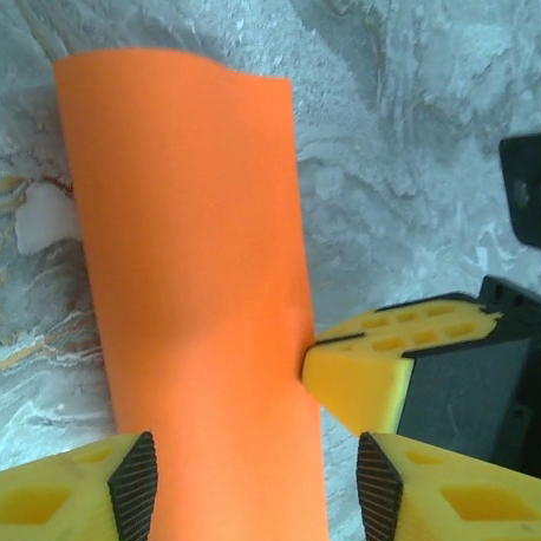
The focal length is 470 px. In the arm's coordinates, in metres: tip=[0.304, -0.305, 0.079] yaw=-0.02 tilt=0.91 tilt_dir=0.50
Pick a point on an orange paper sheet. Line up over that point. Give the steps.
Orange paper sheet: at (197, 295)
Spot straight below the gripper: (107, 401)
Error right in the image ≈ 0.015 m
Error up in the image ≈ 0.030 m
Image right, in the arm's axes = (cos(yaw), sin(yaw)) = (cos(-0.02), sin(-0.02)) = (1.000, -0.020)
Image up, in the arm's axes = (-sin(yaw), cos(yaw)) = (0.020, 1.000)
Move = error right × image right + error up × image up = 0.015 × (1.000, -0.020) + 0.030 × (0.020, 1.000) = (0.016, 0.030) m
New position = tip + move = (0.304, -0.305) + (0.016, 0.030) = (0.320, -0.275) m
Distance to move = √(0.016² + 0.030²) = 0.034 m
Lined up already (within 0.02 m)? 0.034 ≥ 0.02, so no
